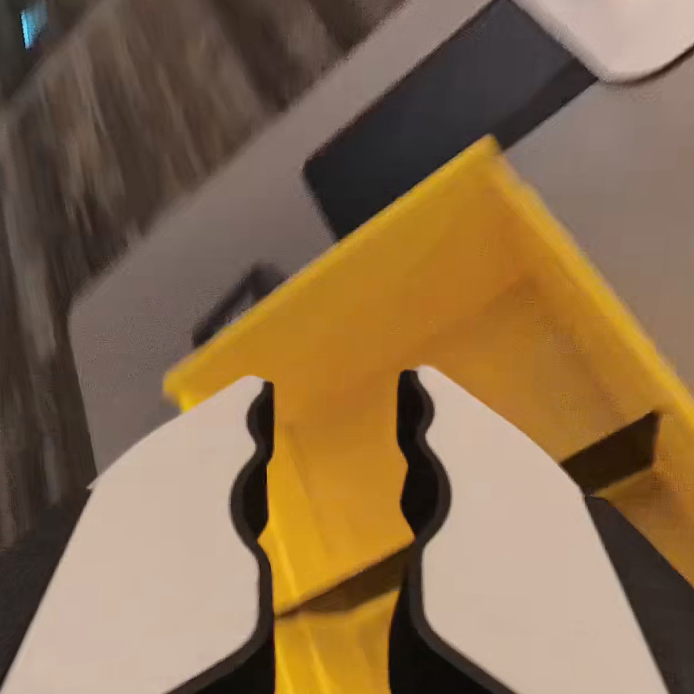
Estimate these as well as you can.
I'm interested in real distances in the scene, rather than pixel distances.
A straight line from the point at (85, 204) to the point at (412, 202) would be 205 cm long.
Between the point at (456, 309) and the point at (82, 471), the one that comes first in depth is the point at (456, 309).
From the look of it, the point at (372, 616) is 34 cm from the camera.
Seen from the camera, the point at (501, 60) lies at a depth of 45 cm.
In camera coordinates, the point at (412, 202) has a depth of 31 cm.
